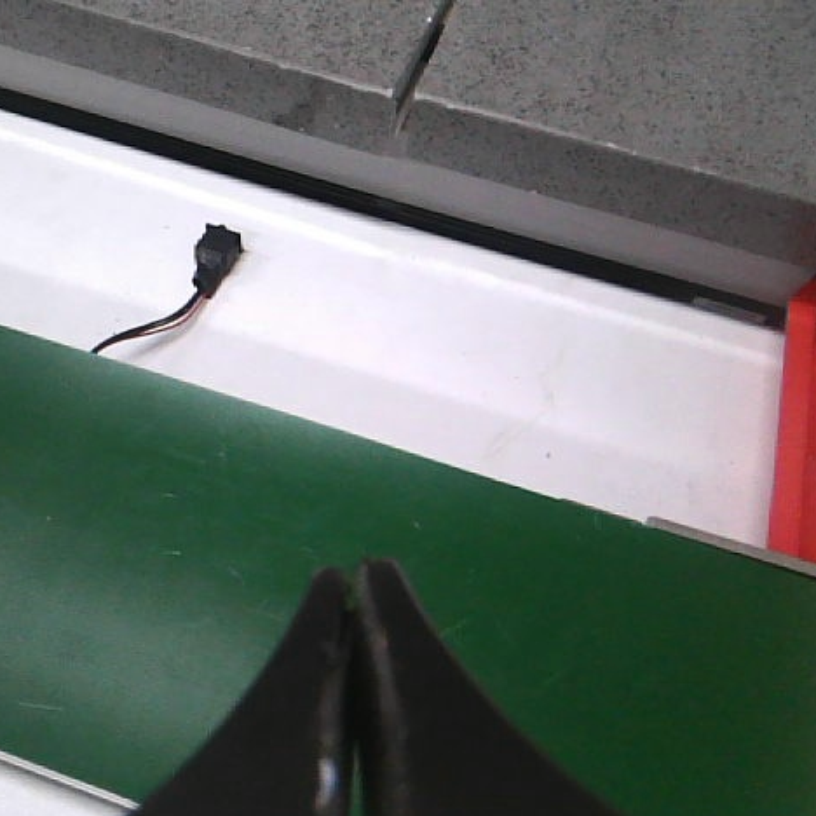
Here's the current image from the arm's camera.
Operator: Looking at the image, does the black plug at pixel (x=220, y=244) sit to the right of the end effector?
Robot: nope
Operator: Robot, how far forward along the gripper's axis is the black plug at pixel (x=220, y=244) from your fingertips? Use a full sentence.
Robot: The axial distance from the jaws to the black plug at pixel (x=220, y=244) is 35.3 cm.
